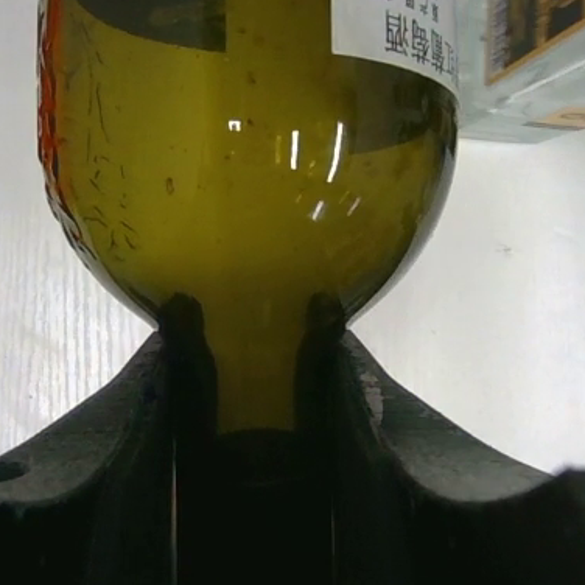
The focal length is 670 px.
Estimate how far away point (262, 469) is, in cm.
10.9
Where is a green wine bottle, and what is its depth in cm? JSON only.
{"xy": [246, 13], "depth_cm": 10.6}
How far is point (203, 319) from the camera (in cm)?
11.1
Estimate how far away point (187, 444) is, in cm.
11.3
